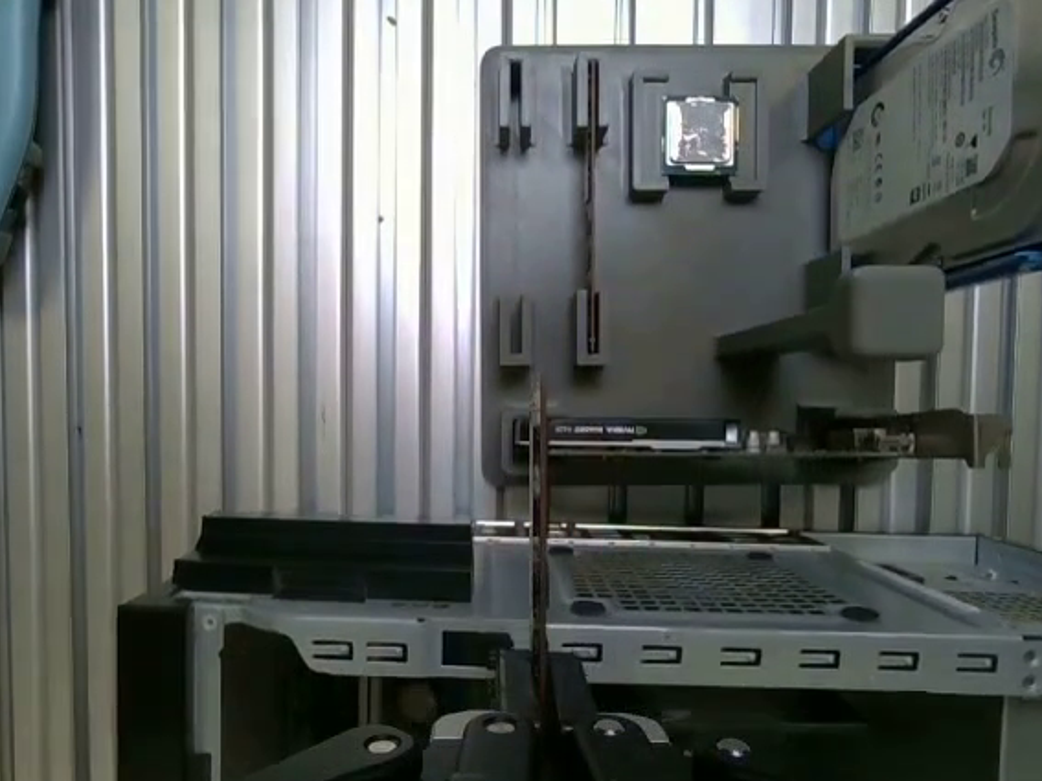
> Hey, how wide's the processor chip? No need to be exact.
Best guess: 33 mm.
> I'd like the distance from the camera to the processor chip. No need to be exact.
341 mm, roughly.
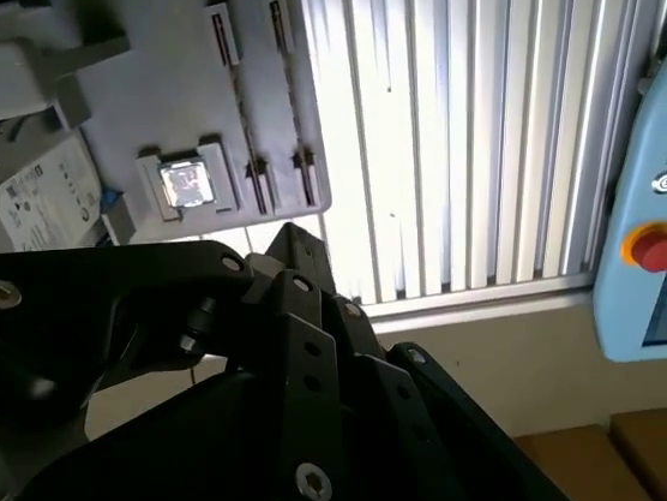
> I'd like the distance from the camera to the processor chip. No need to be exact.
351 mm, roughly.
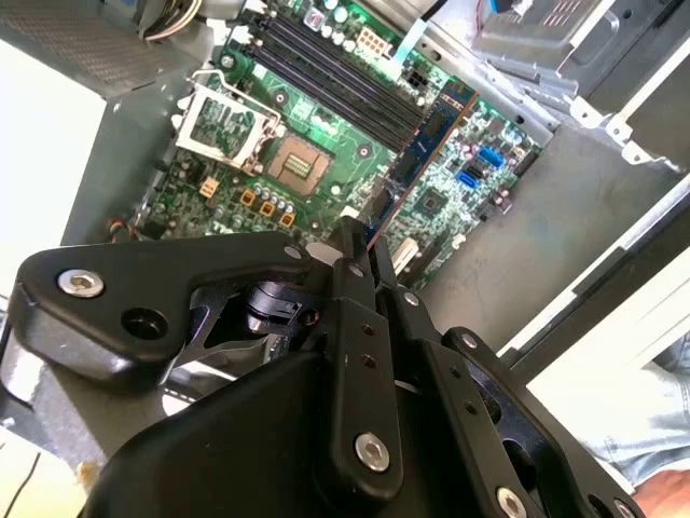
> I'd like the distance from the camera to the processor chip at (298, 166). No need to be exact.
340 mm, roughly.
